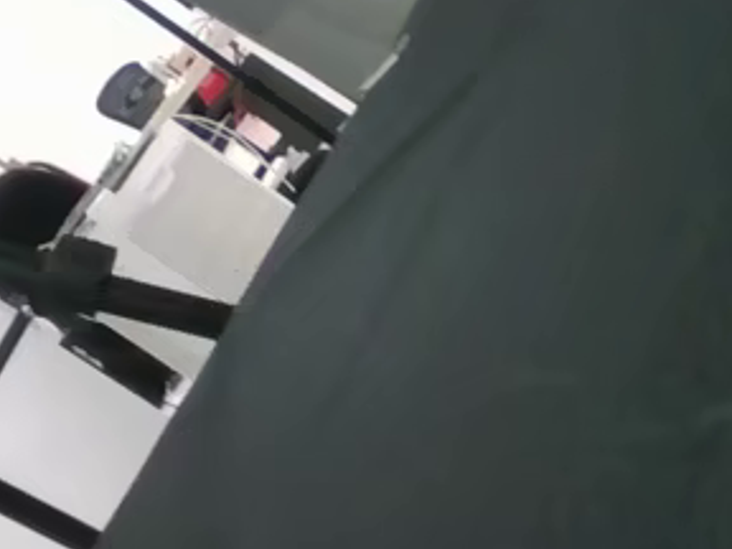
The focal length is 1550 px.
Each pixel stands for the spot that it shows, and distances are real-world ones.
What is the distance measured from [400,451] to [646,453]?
12.3 cm

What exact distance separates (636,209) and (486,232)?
9.9cm

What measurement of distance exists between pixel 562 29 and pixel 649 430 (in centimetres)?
25.5

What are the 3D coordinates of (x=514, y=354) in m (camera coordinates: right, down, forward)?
(0.031, 0.017, 0.327)

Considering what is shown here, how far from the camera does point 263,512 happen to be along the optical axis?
1.449 ft

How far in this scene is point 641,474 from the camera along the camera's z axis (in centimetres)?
24.0

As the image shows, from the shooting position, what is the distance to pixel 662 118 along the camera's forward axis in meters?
0.336

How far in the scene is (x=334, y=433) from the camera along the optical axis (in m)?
0.423

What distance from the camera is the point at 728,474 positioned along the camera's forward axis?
0.709 feet

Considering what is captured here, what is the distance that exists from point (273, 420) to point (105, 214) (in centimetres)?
221.5

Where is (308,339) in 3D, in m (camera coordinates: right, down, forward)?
(-0.020, 0.022, 0.537)

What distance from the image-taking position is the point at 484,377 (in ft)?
1.106

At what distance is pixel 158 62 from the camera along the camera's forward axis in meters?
7.132

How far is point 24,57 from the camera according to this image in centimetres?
709.7

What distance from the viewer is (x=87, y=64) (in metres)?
7.165

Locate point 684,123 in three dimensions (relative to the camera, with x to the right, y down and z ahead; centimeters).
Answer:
(6.6, -3.1, 32.1)

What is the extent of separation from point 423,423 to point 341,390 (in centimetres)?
9.2
